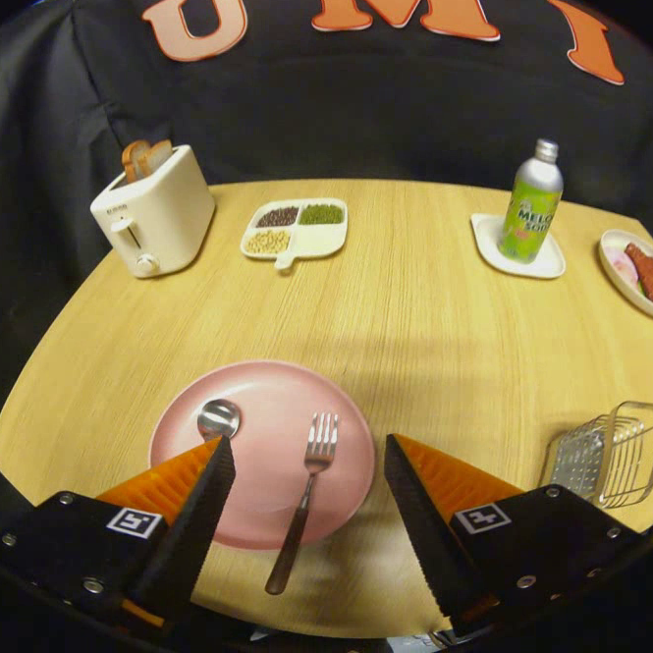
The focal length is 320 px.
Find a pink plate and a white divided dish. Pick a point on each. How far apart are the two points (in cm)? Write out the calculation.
Pink plate: at (276, 391), depth: about 31.1 cm
White divided dish: at (315, 239), depth: about 47.2 cm
Gap across the image: about 22.0 cm
Depth gap = 47.2 - 31.1 = 16.1 cm
Total distance = sqrt(gap across the image^2 + depth gap^2) = sqrt(22.0^2 + 16.1^2) = 27.3 cm
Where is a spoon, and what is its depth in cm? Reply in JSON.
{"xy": [219, 413], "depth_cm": 29.3}
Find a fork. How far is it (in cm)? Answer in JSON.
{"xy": [320, 450], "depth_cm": 26.6}
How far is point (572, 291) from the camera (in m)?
0.34
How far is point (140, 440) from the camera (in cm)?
29.4
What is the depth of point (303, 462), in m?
0.26
